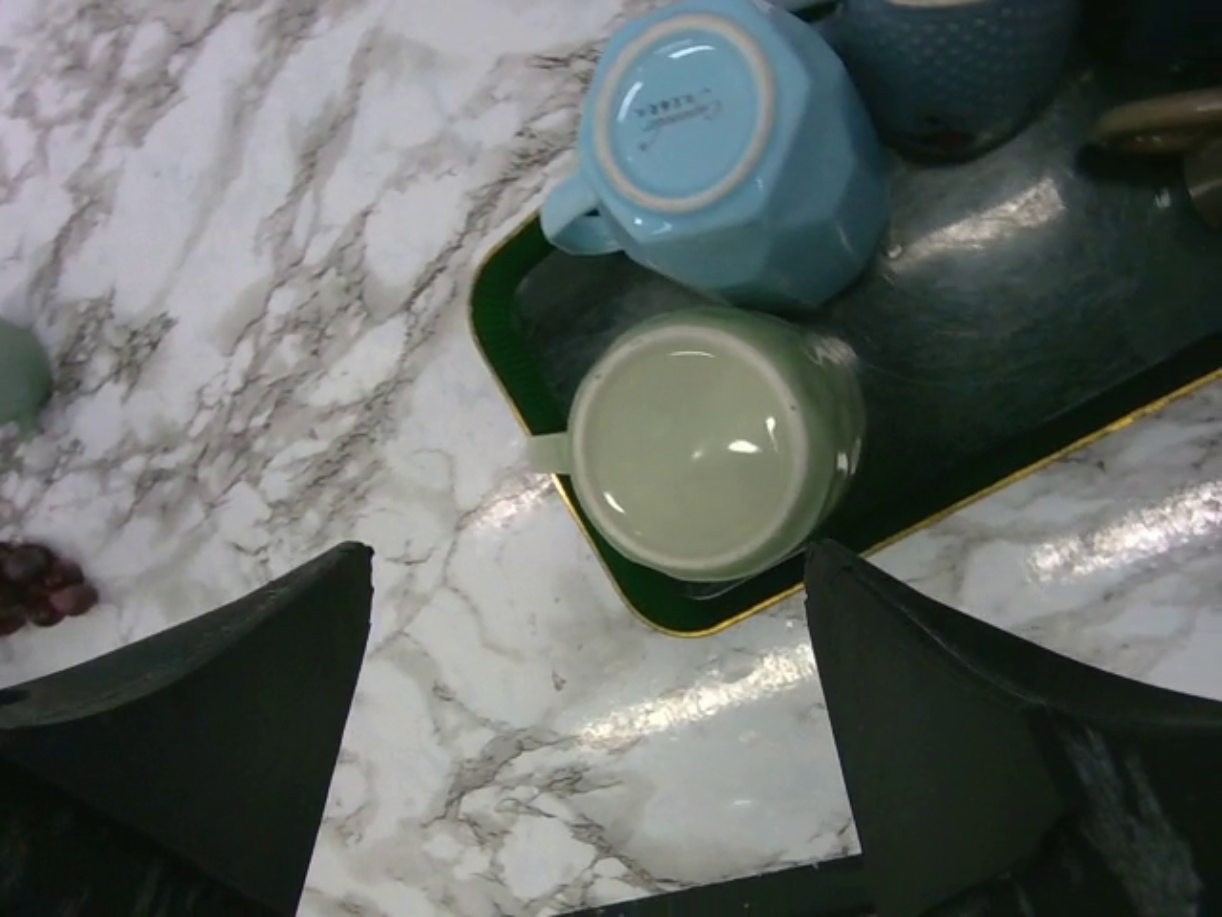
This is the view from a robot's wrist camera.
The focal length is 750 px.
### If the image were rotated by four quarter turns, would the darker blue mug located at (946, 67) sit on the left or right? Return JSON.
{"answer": "right"}

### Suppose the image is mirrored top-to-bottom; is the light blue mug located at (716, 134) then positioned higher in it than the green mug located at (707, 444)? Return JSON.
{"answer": "no"}

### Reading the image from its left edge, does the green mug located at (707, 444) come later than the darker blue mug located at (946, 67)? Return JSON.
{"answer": "no"}

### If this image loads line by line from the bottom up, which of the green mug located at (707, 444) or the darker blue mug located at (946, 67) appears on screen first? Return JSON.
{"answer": "the green mug"}

